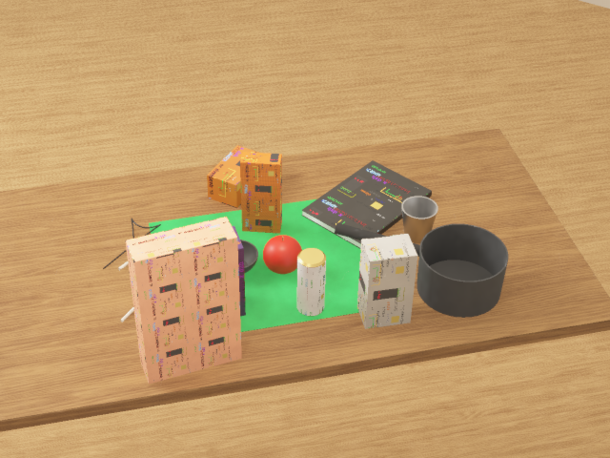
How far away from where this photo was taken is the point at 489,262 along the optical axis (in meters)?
2.10

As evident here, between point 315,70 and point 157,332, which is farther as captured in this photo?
point 315,70

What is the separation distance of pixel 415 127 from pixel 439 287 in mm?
1911

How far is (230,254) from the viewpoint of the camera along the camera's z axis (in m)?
1.76

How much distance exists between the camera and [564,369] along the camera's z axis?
2.93m

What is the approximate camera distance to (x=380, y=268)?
1.90 m

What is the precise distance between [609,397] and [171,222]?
1362 millimetres

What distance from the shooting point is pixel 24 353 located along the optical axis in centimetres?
193.0

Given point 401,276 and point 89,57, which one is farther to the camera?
point 89,57

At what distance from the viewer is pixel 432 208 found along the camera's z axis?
2176mm

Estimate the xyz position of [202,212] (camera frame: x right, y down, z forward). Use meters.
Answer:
(-0.219, -0.036, 2.251)

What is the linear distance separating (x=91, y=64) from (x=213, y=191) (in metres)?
2.05

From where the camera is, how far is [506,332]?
1.99 m

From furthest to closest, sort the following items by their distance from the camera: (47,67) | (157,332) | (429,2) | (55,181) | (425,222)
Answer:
(429,2)
(47,67)
(55,181)
(425,222)
(157,332)

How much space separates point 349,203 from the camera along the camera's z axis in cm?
225.6

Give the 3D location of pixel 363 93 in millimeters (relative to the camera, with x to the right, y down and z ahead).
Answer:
(223, -517, 4003)

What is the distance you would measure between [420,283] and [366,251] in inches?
7.61
